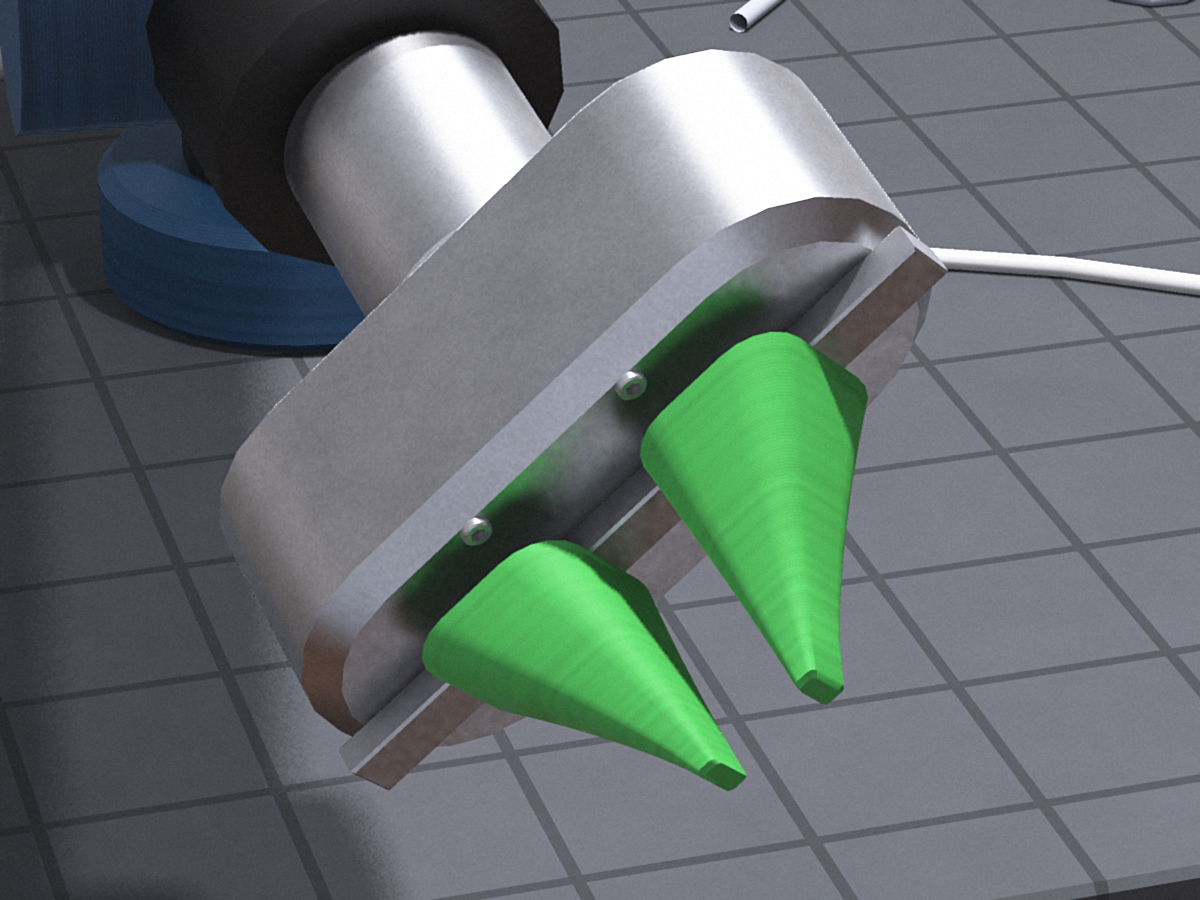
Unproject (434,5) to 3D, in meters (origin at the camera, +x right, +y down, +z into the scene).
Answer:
(-0.028, -0.076, 0.715)

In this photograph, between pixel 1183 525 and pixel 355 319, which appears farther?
pixel 355 319

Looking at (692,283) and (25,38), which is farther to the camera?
(25,38)

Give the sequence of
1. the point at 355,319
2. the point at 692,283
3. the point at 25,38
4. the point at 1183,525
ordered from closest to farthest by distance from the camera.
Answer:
the point at 692,283 → the point at 25,38 → the point at 1183,525 → the point at 355,319

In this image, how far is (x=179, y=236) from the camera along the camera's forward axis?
1098mm

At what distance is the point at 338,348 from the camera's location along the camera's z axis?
2.217 feet

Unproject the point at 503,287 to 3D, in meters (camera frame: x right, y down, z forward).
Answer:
(-0.015, -0.026, 0.659)

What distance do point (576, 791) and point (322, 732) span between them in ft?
0.203

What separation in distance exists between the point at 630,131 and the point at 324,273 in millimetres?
444

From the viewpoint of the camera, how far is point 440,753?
0.928 m

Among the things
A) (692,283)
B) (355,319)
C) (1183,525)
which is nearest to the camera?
(692,283)

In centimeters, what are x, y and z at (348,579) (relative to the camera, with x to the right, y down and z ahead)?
(-3.9, 2.0, 65.7)

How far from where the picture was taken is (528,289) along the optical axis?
656 millimetres

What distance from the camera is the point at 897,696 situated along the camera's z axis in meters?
0.951

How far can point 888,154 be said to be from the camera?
4.022 feet

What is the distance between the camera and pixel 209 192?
3.655ft

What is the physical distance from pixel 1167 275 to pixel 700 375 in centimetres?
51.8

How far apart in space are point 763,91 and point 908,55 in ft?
2.099

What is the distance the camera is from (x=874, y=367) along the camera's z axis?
669 millimetres

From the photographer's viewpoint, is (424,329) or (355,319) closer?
(424,329)

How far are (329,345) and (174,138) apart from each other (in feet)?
0.277

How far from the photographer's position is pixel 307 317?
1.099 meters

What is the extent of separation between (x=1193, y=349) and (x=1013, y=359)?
49mm
